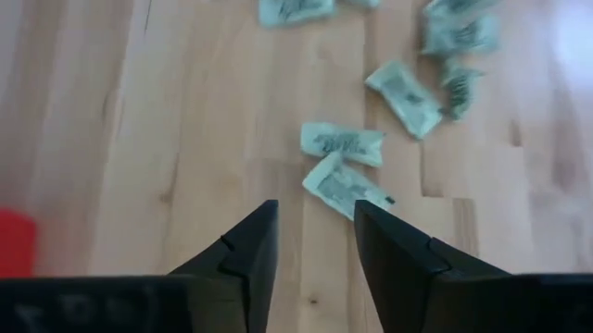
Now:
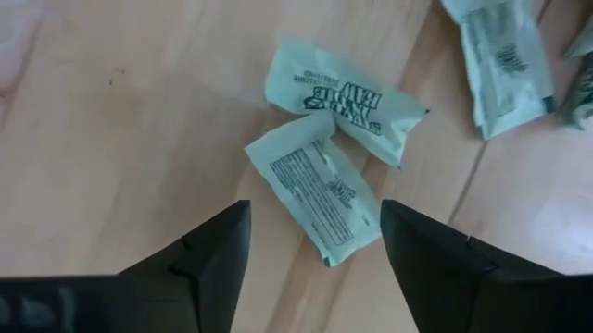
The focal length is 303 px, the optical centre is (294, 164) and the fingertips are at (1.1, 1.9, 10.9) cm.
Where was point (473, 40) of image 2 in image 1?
[391, 94]
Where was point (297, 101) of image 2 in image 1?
[320, 150]
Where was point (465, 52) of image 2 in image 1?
[390, 101]
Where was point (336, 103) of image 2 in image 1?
[339, 145]
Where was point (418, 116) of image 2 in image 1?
[380, 138]
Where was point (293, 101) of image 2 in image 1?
[318, 150]
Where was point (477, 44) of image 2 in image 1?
[394, 96]
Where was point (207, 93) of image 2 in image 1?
[272, 163]
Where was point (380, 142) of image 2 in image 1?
[368, 157]
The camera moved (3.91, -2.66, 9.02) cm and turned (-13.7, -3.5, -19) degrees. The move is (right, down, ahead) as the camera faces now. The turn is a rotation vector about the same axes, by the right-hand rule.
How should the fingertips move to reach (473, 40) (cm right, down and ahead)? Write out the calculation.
Match in image 1: (391, 94)
Lens distortion: small
With the camera's turn undone = (391, 94) rotated by (13.7, 3.5, 19) degrees = (452, 54)
Parallax in x = 452 − 473 = -21 px
Pixels from centre = 452 − 294 = 158 px
Depth = (focal length × move right − pixels from centre × move ahead) ÷ parallax = (303 × 3.91 − 158 × 9.02) ÷ (-21) = (1184.73 − 1425.16) ÷ (-21) = -240.43 ÷ (-21) = 11.4 cm
Right of the camera = (x − centre x) × depth ÷ focal length = (473 − 294) × 11.4 ÷ 303 = 6.7 cm
Down from the camera = (y − centre y) × depth ÷ focal length = (40 − 164) × 11.4 ÷ 303 = -4.7 cm
Offset = (right, down, depth) − fingertips = (6.7, -4.7, 11.4) − (1.1, 1.9, 10.9) = (5.6, -6.6, 0.5) cm
Would closing now pinch that exact spot? no
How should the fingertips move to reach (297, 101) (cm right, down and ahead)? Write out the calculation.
Match in image 1: (320, 150)
Lens distortion: small
With the camera's turn undone = (320, 150) rotated by (13.7, 3.5, 19) degrees = (355, 89)
Parallax in x = 355 − 297 = 58 px
Pixels from centre = 355 − 294 = 61 px
Depth = (focal length × move right − pixels from centre × move ahead) ÷ parallax = (303 × 3.91 − 61 × 9.02) ÷ 58 = (1184.73 − 550.22) ÷ 58 = 634.51 ÷ 58 = 10.9 cm
Right of the camera = (x − centre x) × depth ÷ focal length = (297 − 294) × 10.9 ÷ 303 = 0.1 cm
Down from the camera = (y − centre y) × depth ÷ focal length = (101 − 164) × 10.9 ÷ 303 = -2.3 cm
Offset = (right, down, depth) − fingertips = (0.1, -2.3, 10.9) − (1.1, 1.9, 10.9) = (-1.0, -4.2, 0.0) cm
Would closing now pinch that exact spot? no
